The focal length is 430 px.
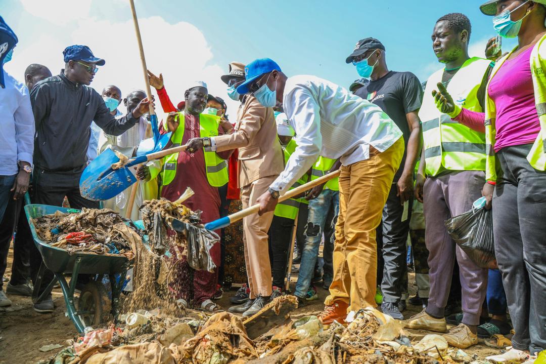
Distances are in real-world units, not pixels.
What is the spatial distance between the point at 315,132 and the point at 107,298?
7.42ft

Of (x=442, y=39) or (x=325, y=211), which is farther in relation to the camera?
(x=325, y=211)

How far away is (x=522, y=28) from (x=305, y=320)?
8.22 feet

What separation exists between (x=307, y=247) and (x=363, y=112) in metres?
2.08

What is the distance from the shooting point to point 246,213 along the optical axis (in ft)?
10.6

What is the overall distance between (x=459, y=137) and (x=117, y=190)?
339 cm

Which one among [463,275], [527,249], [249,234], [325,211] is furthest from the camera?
[325,211]

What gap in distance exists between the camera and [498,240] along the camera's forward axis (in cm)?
295

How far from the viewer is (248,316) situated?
401 cm

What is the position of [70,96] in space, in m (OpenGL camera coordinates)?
(-2.39, 1.00, -5.02)

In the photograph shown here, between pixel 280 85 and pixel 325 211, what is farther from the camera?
pixel 325 211

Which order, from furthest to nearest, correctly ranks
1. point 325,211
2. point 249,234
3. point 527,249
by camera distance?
point 325,211 → point 249,234 → point 527,249

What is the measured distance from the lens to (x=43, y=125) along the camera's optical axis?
16.2 ft

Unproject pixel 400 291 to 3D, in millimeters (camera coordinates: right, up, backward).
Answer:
(1268, -1094, -4246)

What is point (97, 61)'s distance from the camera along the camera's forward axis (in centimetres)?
511

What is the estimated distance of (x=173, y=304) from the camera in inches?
153

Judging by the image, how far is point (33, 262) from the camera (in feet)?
15.9

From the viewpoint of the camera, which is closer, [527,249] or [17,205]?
[527,249]

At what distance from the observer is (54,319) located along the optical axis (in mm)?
4227

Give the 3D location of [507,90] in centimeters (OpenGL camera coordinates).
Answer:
(162, 63, -294)

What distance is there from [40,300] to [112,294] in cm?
124

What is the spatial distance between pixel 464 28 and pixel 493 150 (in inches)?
57.7

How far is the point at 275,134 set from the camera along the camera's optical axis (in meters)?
4.64
